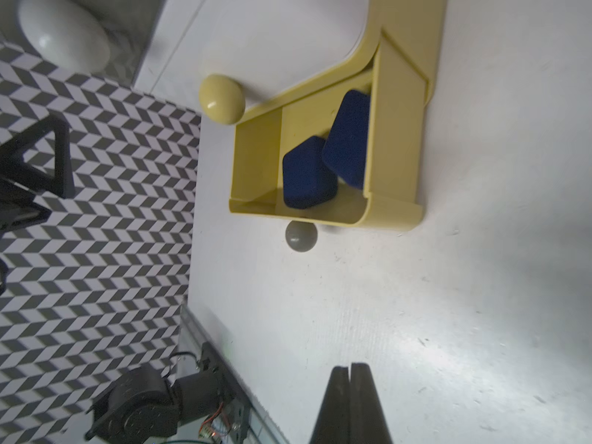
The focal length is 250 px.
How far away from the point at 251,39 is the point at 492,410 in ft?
0.75

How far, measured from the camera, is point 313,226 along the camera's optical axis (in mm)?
233

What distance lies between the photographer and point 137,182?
61.8 cm

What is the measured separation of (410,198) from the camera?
15.6 centimetres

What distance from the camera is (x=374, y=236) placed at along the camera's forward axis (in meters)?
0.20

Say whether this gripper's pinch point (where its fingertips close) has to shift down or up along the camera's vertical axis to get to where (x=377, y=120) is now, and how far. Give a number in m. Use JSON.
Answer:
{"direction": "up", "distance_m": 0.107}

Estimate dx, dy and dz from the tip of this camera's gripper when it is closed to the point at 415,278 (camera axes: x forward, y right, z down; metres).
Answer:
(0.074, 0.066, -0.017)

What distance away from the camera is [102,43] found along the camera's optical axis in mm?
141

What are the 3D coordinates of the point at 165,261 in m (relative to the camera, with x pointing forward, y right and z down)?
(0.667, -0.315, 0.093)

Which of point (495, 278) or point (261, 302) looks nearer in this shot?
point (495, 278)

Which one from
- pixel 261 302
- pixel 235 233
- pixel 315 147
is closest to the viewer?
pixel 315 147

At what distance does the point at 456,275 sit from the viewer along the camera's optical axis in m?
0.14

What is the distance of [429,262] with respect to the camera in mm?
157

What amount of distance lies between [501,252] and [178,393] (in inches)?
17.39

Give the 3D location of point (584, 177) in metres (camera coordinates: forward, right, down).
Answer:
(0.099, 0.138, -0.021)

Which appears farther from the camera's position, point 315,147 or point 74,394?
point 74,394

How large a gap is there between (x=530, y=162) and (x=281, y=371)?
11.60 inches

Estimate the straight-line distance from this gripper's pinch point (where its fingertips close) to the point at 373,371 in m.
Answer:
0.12

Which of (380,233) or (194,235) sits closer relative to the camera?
(380,233)

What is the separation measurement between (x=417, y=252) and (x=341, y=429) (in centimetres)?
13.4

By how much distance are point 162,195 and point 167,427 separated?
45.3 centimetres

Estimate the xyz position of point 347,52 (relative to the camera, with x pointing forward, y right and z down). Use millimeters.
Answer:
(128, 28, -81)

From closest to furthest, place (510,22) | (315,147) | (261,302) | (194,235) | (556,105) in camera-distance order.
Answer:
(556,105)
(510,22)
(315,147)
(261,302)
(194,235)

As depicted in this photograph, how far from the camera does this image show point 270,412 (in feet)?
0.99

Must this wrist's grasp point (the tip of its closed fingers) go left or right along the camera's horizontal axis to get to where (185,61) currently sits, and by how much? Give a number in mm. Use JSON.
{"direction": "left", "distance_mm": 85}

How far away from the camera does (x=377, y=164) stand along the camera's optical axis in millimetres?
136

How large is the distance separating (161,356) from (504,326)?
30.39 inches
